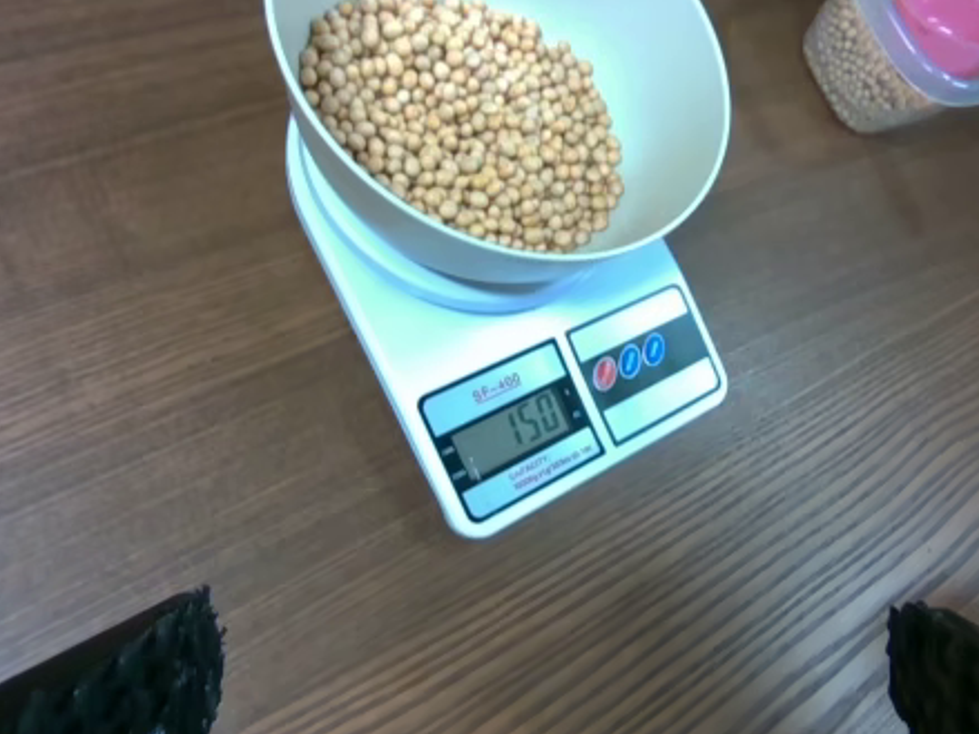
What is the up/down distance the TCP must travel in the tool frame to align with the bowl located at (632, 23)? Reply in plain English. Move 0.074 m up.
Does the end effector need a leftward or rightward shift to align with the scale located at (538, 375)? Reply in plain English. Pretty sure it's left.
What advance is still needed to bring the fingertips level with the bowl? Reply in plain English. The bowl: 0.268 m.
How far should I advance the hand so its fingertips are level with the scale? Reply in plain English. About 0.206 m along the axis.
